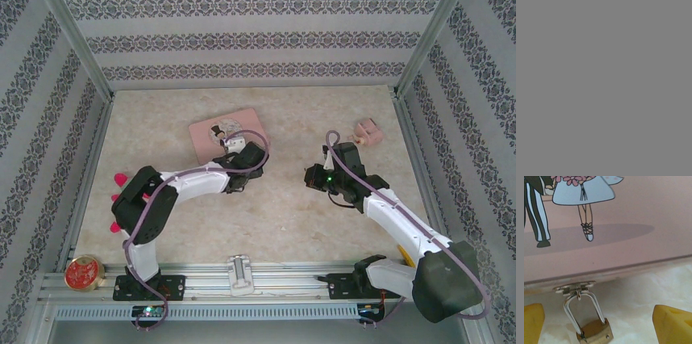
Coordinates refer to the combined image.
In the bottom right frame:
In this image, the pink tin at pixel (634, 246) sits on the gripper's right.
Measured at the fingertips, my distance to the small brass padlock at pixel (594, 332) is 4 cm.
